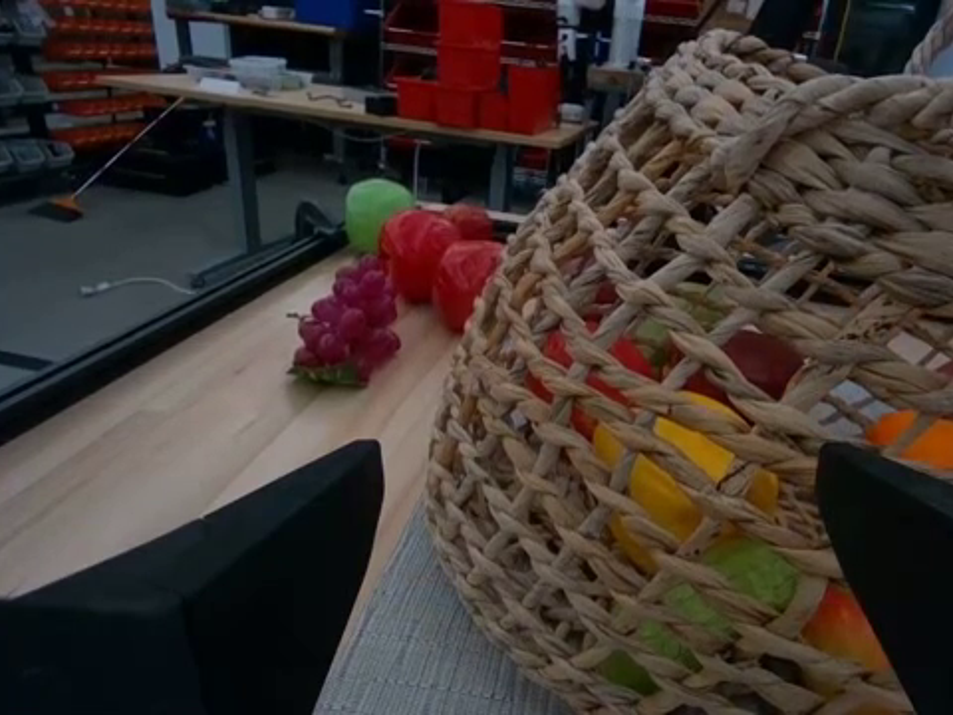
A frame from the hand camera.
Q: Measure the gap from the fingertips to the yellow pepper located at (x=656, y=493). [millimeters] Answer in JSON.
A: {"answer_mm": 78}
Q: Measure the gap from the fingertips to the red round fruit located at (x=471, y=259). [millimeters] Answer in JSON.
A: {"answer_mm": 443}
